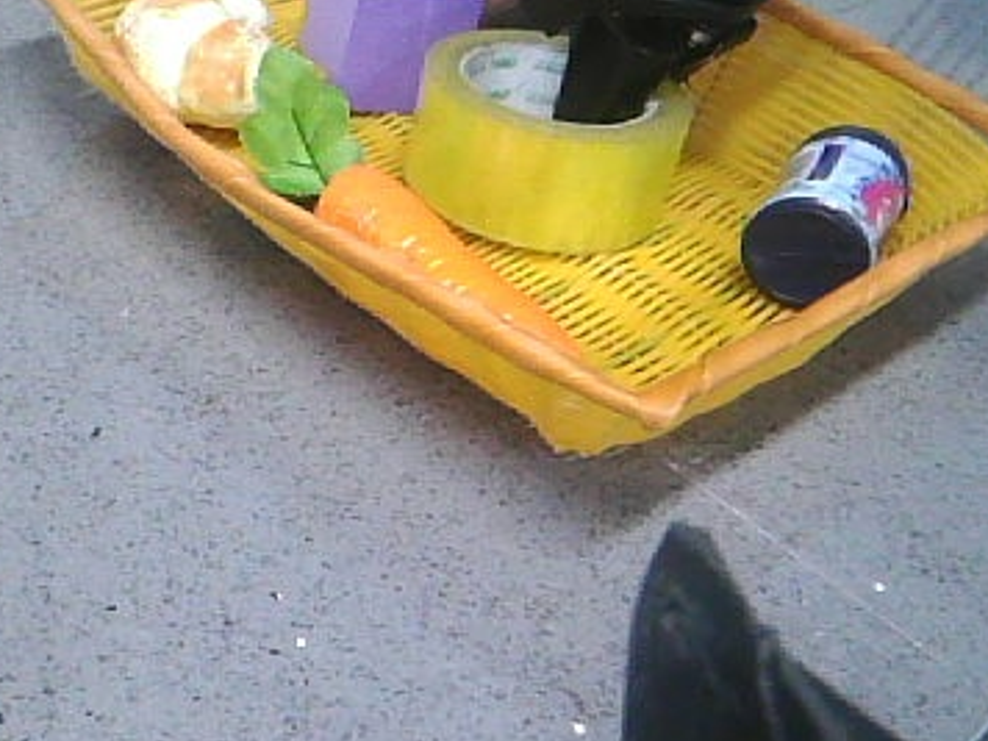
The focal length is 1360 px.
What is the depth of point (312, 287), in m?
0.527
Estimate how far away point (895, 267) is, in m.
0.445
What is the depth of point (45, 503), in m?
0.425
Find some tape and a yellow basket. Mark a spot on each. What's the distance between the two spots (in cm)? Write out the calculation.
Tape: pixel (514, 176), depth ≈ 52.5 cm
Yellow basket: pixel (681, 337), depth ≈ 50.9 cm
Gap across the image ≈ 8.7 cm
Depth gap = 52.5 - 50.9 = 1.6 cm
Total distance = sqrt(gap across the image^2 + depth gap^2) = sqrt(8.7^2 + 1.6^2) = 8.8 cm
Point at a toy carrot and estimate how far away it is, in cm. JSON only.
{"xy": [298, 137], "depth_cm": 53.1}
